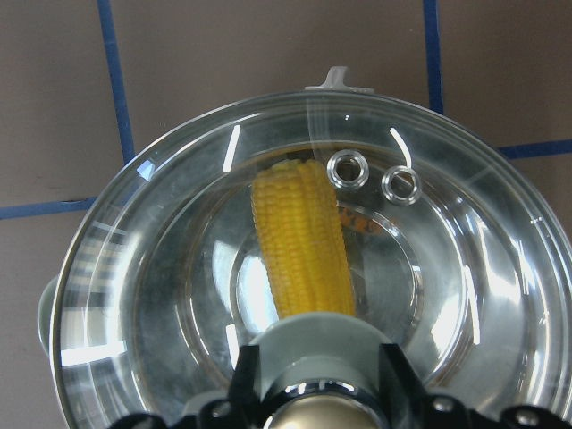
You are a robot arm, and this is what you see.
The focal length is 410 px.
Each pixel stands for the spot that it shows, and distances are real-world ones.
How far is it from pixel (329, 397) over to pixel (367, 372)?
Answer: 2.3 centimeters
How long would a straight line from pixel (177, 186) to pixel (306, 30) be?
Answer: 17.5 centimeters
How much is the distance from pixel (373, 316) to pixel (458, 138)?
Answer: 14.7 centimeters
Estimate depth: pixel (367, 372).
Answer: 15.1 centimeters
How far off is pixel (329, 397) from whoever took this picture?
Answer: 13.4 centimeters
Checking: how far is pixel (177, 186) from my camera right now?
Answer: 19.6 centimeters
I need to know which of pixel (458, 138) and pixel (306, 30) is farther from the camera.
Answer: pixel (306, 30)
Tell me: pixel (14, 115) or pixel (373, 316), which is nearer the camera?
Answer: pixel (373, 316)
